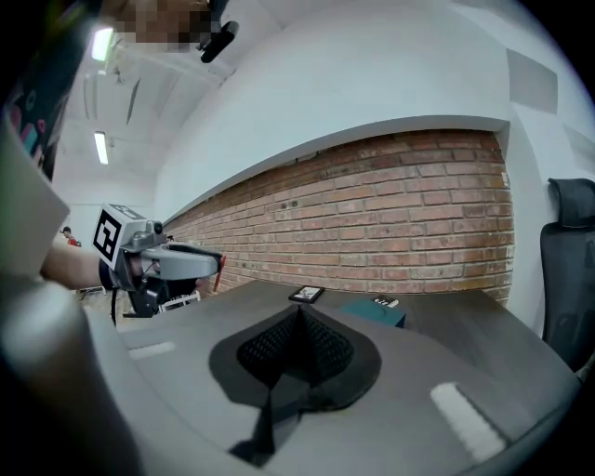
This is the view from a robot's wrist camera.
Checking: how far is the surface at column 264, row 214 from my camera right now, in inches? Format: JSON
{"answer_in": 32.6}
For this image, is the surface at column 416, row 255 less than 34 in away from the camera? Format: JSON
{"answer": true}
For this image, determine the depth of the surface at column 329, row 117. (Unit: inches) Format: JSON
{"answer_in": 18.2}
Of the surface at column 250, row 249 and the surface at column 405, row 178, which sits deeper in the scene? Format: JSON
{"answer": "surface at column 250, row 249"}
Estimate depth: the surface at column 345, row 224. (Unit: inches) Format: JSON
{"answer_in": 23.5}
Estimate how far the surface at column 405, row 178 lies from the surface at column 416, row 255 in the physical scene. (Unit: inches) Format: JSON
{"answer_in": 12.0}
